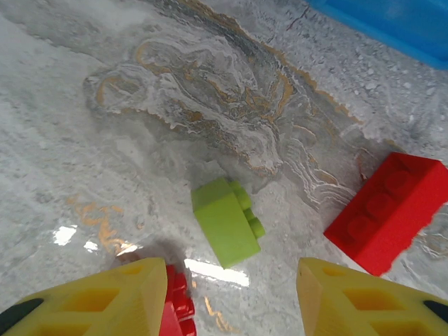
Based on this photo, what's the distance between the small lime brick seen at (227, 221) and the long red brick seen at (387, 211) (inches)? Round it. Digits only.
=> 3
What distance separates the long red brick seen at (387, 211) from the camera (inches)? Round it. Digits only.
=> 5
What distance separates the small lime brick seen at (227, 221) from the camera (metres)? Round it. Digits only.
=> 0.12
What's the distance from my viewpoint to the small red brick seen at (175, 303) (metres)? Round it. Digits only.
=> 0.13
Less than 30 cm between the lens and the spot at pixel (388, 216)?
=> yep
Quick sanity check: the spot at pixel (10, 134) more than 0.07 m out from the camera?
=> yep
